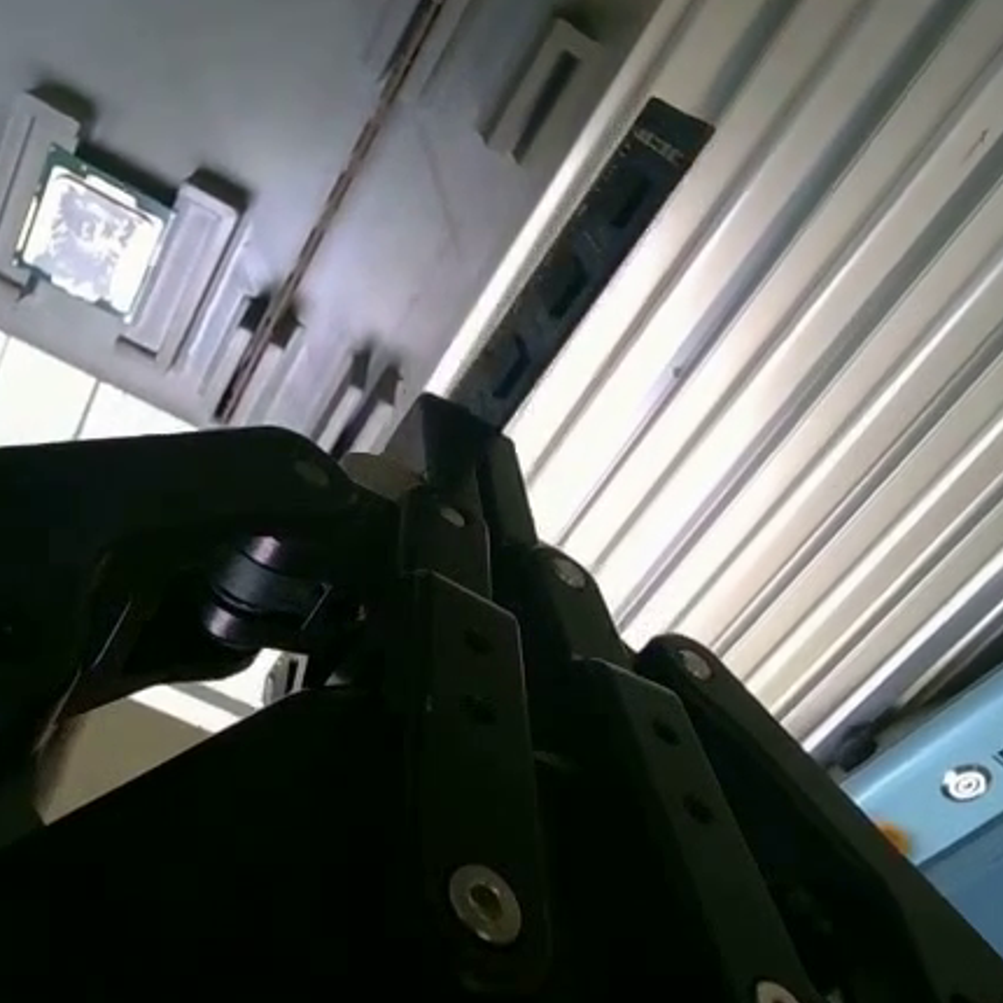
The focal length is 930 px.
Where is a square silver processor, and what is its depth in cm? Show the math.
Location: (92, 234)
Edge pixels: (31, 209), (151, 259)
Size in the image = √((151 - 31)² + (259 - 209)²) = 130 px
Actual size ≈ 3.5 cm
Depth = focal length × actual size / size in the image = 930 × 3.5 / 130 = 25.0 cm
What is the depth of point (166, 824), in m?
0.068
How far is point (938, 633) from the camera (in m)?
0.338
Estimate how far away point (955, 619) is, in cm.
33.5
